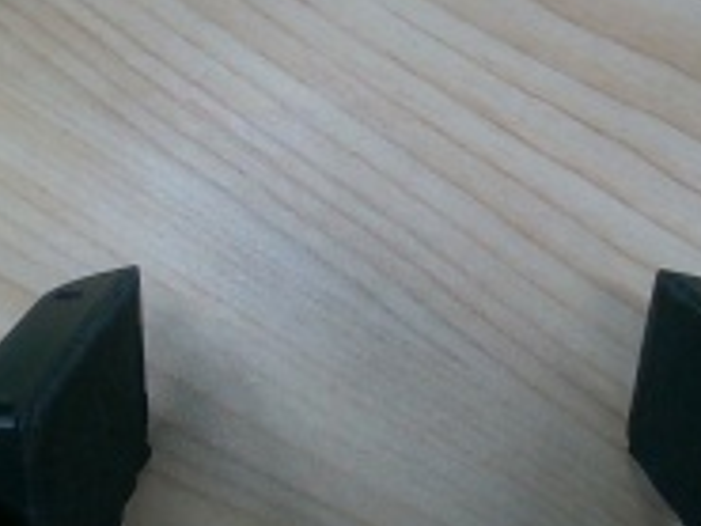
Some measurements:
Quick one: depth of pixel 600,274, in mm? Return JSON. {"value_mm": 118}
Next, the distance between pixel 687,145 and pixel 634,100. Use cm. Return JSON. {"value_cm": 1.2}
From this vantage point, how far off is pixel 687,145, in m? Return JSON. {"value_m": 0.132}
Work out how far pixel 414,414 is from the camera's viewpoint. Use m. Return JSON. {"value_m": 0.106}
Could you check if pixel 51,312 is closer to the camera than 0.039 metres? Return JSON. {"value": false}
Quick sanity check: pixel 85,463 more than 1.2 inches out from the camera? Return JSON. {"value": true}
